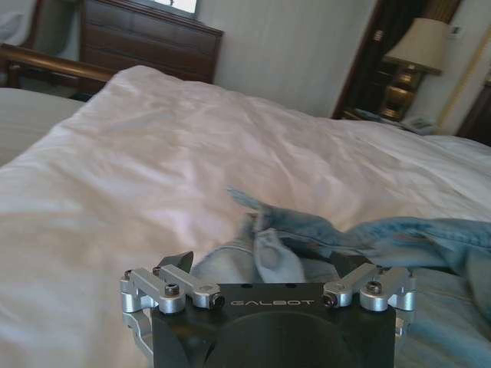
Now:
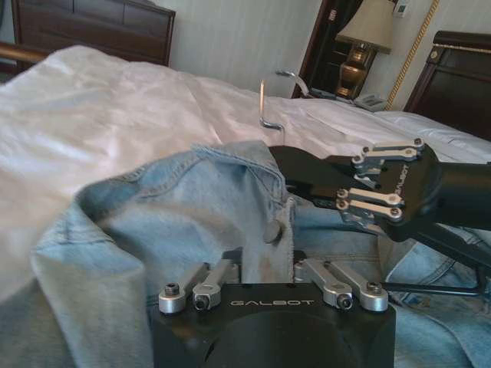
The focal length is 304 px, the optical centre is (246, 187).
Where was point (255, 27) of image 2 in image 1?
[299, 47]
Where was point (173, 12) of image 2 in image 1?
[221, 32]
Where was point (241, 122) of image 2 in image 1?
[296, 145]
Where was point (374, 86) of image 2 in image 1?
[422, 108]
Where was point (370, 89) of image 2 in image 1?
[418, 111]
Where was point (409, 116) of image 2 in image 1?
[463, 142]
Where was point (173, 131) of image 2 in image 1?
[238, 154]
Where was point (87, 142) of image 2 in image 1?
[164, 165]
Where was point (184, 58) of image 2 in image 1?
[230, 75]
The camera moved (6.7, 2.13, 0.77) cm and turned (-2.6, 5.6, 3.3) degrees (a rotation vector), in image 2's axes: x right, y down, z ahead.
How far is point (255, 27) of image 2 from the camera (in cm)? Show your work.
Match in image 1: (299, 47)
Lens distortion: small
Without the rotation = (299, 47) rotated by (2.6, -5.6, -3.3) degrees = (261, 30)
Shift in x = 261 - 255 = 6 px, too small to triangulate
Depth by eye ≈ 330.2 cm
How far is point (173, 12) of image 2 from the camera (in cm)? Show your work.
Match in image 1: (221, 32)
Lens distortion: small
Without the rotation = (221, 32) rotated by (2.6, -5.6, -3.3) degrees = (180, 14)
Shift in x = 180 - 173 = 7 px, too small to triangulate
Depth by eye ≈ 257.8 cm
